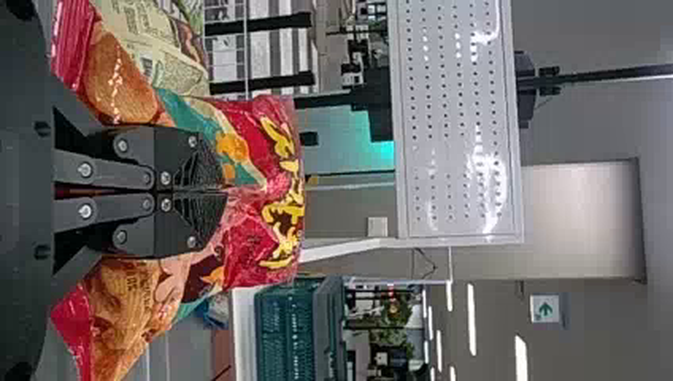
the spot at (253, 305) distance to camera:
1.09 m
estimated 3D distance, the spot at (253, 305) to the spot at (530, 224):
1.69 m
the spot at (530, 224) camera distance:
2.02 m
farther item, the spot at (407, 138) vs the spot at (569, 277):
the spot at (569, 277)
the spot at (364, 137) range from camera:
2.19 m
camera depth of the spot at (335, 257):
2.20 m
